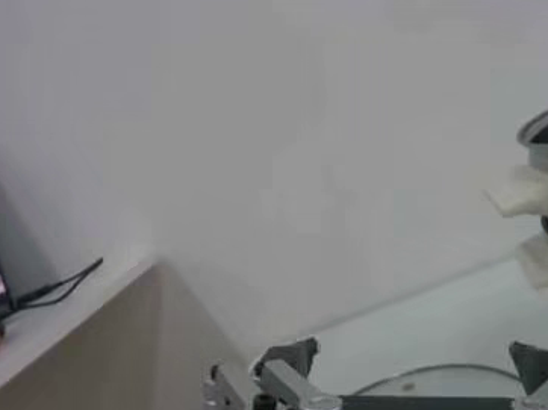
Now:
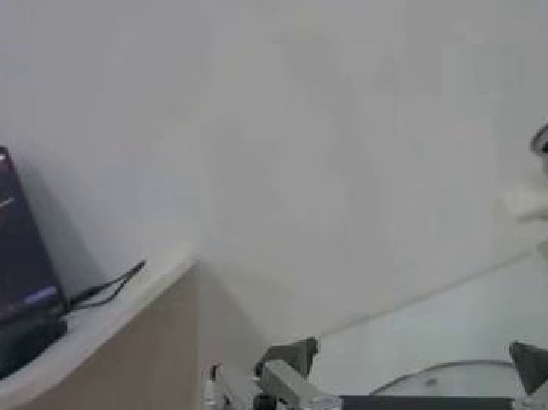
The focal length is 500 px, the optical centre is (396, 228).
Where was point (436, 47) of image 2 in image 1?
[417, 41]
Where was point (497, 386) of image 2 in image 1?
[476, 391]
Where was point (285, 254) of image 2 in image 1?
[255, 253]
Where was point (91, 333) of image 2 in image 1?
[41, 334]
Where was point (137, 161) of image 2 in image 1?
[97, 151]
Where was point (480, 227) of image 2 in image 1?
[458, 228]
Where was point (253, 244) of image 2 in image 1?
[221, 242]
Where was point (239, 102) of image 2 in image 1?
[210, 91]
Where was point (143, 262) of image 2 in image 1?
[99, 260]
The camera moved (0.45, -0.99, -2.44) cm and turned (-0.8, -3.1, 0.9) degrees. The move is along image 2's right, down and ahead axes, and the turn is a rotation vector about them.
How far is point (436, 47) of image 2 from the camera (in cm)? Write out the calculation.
Same point in image 1: (417, 41)
Lens distortion: small
Corrected for the turn = (417, 41) rotated by (0.8, 3.1, -0.9) degrees = (441, 32)
Disparity in y = 32 - 47 = -15 px
Pixels from centre = 32 - 228 = -196 px
Depth = (focal length * move down - pixels from centre * move ahead) / disparity = (500 * (-0.99) - (-196) * (-2.44)) / (-15) = (-495 - 478.24) / (-15) = -973.24 / (-15) = 64.9 cm
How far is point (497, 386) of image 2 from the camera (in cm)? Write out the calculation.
Same point in image 1: (476, 391)
Lens distortion: small
Corrected for the turn = (476, 391) rotated by (0.8, 3.1, -0.9) degrees = (506, 383)
Disparity in x = 506 - 497 = 9 px, too small to triangulate
Depth ≈ 49.8 cm
